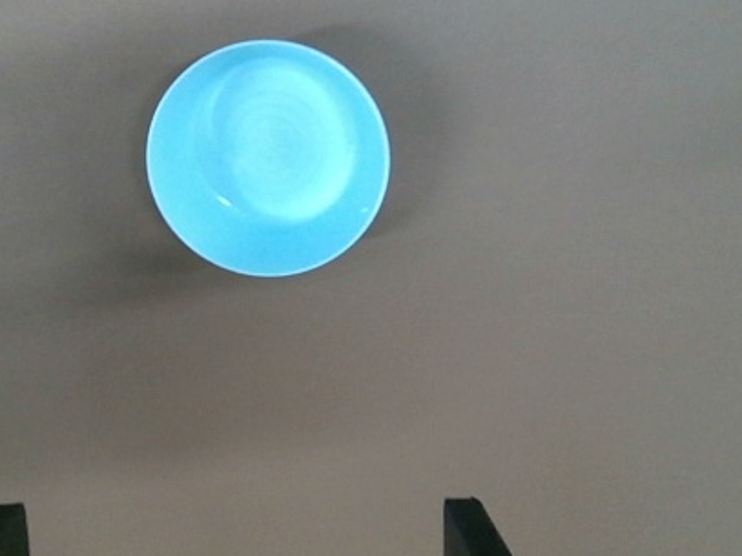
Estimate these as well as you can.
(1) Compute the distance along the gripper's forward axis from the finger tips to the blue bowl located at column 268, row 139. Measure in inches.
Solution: About 9.3 in.
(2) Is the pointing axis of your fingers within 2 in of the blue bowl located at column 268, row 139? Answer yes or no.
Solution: No
